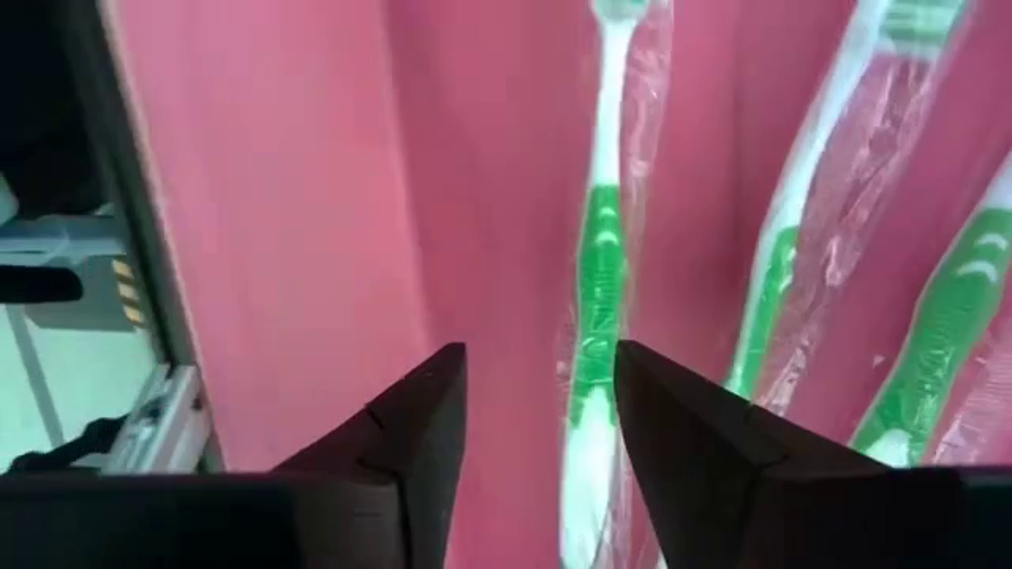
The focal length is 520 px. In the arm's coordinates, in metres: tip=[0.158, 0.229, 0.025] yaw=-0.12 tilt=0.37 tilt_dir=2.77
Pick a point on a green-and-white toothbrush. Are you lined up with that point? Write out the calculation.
Green-and-white toothbrush: at (960, 297)
Spot straight below the gripper: (577, 330)
Error right in the image ≈ 0.078 m
Error up in the image ≈ 0.016 m
Image right, in the arm's axes = (cos(yaw), sin(yaw)) = (cos(-0.12), sin(-0.12)) = (0.993, -0.120)
Image up, in the arm's axes = (-sin(yaw), cos(yaw)) = (0.120, 0.993)
Move = error right × image right + error up × image up = 0.078 × (0.993, -0.120) + 0.016 × (0.120, 0.993) = (0.079, 0.007) m
Goal = tip + move = (0.158, 0.229) + (0.079, 0.007) = (0.237, 0.236) m
Length of the move = √(0.079² + 0.007²) = 0.079 m
Lined up (within 0.02 m)? 0.079 ≥ 0.02, so no
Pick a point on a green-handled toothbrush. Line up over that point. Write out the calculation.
Green-handled toothbrush: at (592, 427)
Spot straight below the gripper: (577, 330)
Error right in the image ≈ 0.005 m
Error up in the image ≈ -0.027 m
Image right, in the arm's axes = (cos(yaw), sin(yaw)) = (cos(-0.12), sin(-0.12)) = (0.993, -0.120)
Image up, in the arm's axes = (-sin(yaw), cos(yaw)) = (0.120, 0.993)
Move = error right × image right + error up × image up = 0.005 × (0.993, -0.120) + (-0.027) × (0.120, 0.993) = (0.002, -0.027) m
Goal = tip + move = (0.158, 0.229) + (0.002, -0.027) = (0.160, 0.202) m
Length of the move = √(0.002² + (-0.027)²) = 0.027 m
Lined up before the move (within 0.02 m)? 0.027 ≥ 0.02, so no
